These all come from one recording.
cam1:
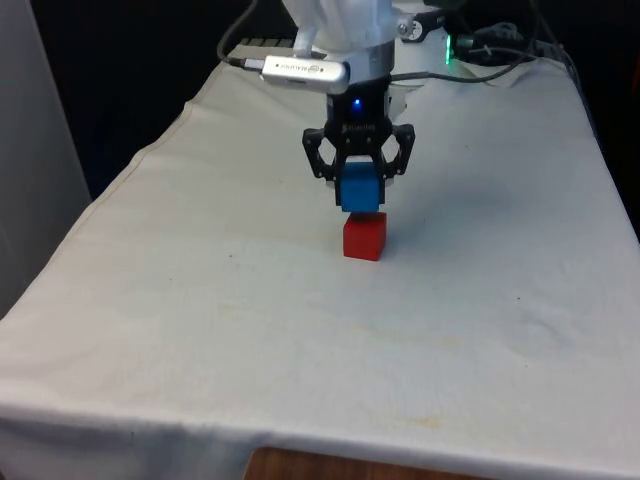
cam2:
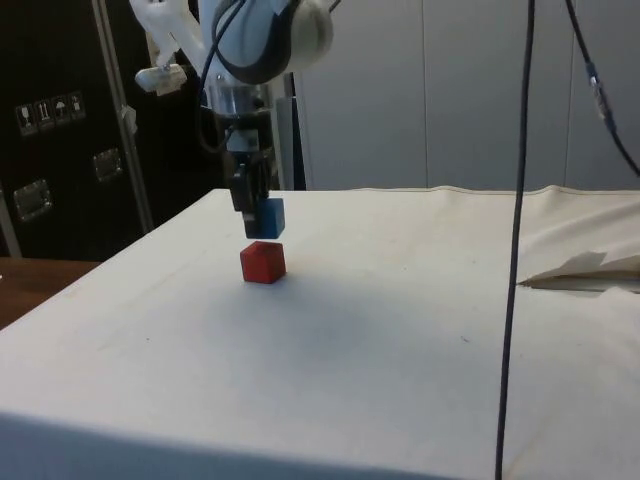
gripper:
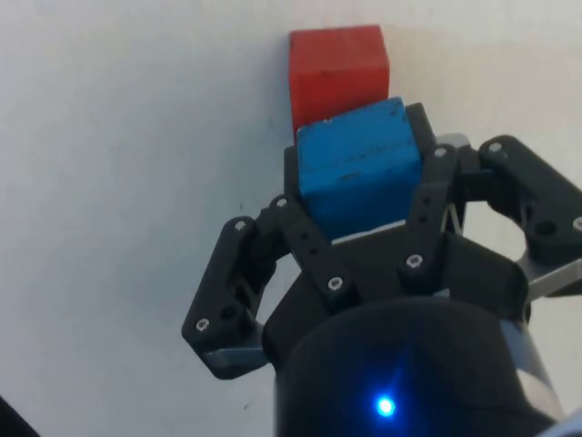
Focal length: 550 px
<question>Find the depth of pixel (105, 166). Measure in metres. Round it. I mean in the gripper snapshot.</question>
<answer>0.36 m</answer>
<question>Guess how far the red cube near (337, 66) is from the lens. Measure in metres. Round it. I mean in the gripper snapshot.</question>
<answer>0.27 m</answer>
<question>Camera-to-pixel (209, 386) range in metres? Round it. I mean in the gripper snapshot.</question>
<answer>0.52 m</answer>
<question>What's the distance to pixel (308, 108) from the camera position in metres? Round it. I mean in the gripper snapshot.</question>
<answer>0.28 m</answer>
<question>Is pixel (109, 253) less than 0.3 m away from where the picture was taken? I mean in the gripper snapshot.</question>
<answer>No</answer>
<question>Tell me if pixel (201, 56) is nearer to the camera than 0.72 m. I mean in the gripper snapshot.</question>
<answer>Yes</answer>
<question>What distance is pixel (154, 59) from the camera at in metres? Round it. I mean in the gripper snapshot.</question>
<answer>0.31 m</answer>
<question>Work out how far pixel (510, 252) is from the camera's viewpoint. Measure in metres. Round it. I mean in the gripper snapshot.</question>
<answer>0.41 m</answer>
